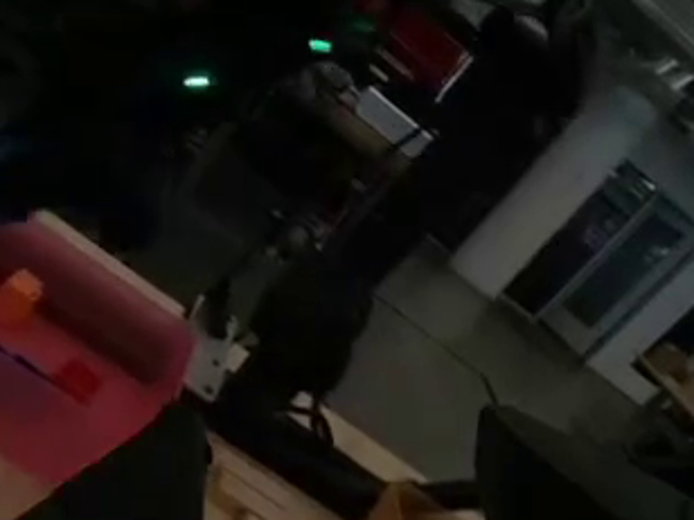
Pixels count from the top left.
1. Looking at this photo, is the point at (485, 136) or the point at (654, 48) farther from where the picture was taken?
the point at (654, 48)
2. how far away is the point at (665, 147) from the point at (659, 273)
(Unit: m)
around 0.81 metres
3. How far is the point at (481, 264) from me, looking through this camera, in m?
around 5.10 metres
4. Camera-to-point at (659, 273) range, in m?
around 4.98 metres
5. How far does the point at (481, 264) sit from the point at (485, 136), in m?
around 4.60 metres
